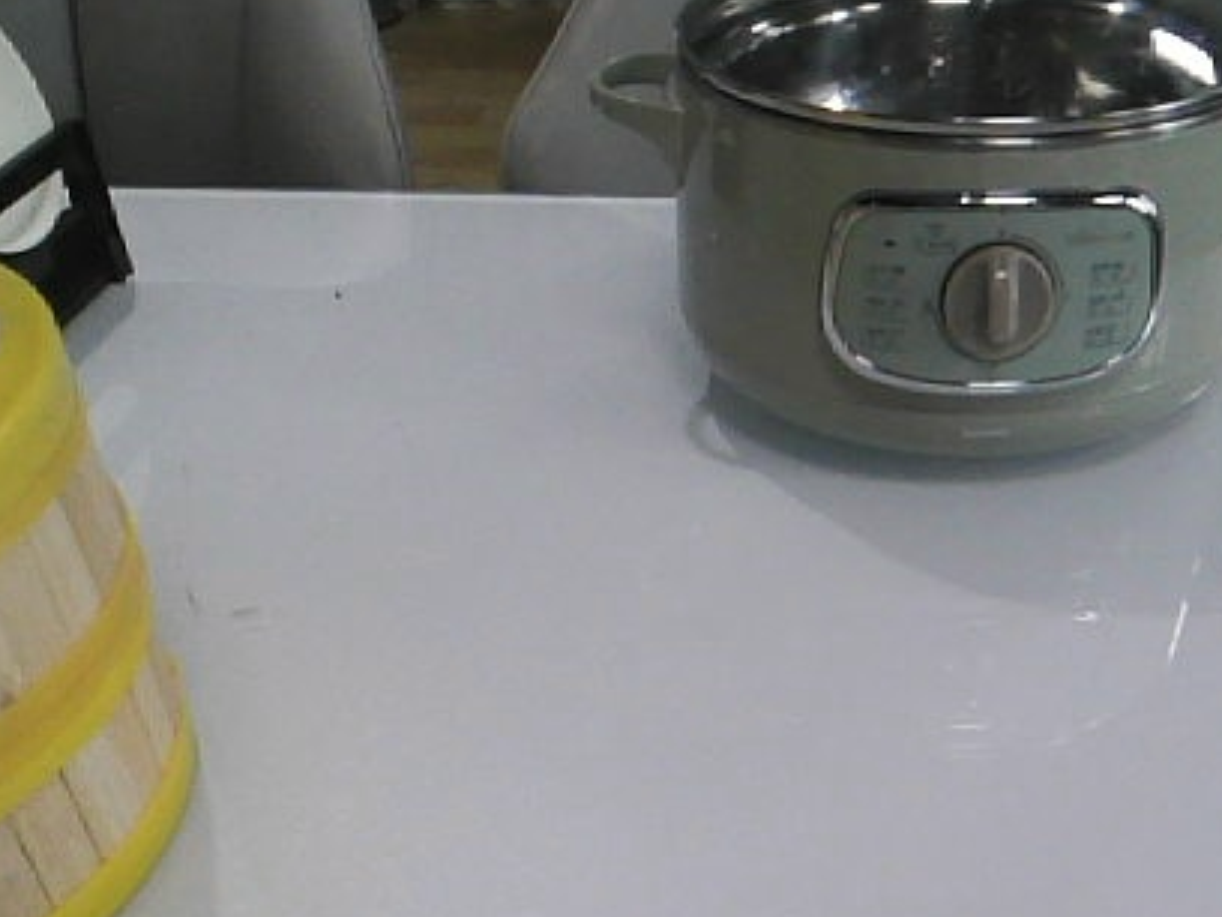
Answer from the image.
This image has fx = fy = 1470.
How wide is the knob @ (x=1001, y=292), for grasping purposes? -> 1.6 inches.
